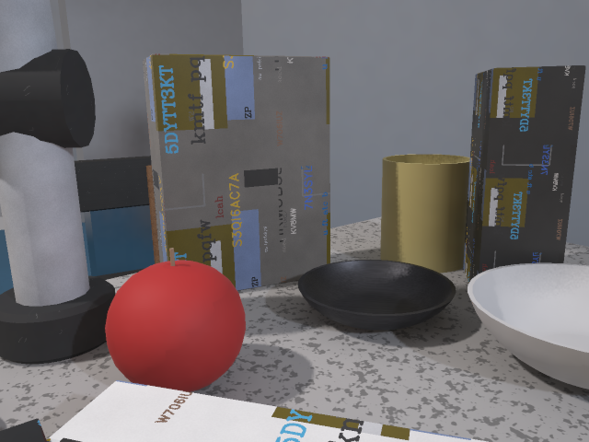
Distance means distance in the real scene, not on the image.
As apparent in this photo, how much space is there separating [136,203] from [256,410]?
1558 mm

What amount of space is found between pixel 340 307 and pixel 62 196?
21.9 centimetres

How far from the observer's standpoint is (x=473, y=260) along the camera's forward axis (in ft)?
1.403

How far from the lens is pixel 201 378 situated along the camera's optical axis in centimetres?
26.8

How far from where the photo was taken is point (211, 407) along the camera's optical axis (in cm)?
21.2

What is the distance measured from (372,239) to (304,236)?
16.3 centimetres

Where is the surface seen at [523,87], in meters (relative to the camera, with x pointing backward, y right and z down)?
(-0.360, 0.166, -0.096)

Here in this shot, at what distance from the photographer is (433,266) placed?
1.568 ft

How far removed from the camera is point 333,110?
3532mm

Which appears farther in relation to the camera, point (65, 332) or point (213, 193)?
point (213, 193)

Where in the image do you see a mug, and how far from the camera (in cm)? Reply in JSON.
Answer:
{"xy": [424, 210], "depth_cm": 46.6}

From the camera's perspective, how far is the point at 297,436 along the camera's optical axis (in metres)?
0.192

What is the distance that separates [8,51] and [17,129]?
4.5cm

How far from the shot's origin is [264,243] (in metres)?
0.445

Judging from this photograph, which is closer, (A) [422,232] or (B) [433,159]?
(A) [422,232]

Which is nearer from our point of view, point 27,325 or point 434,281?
point 27,325

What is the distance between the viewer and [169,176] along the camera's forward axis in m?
0.399

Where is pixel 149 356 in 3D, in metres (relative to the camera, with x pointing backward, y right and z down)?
(-0.256, -0.075, 0.070)
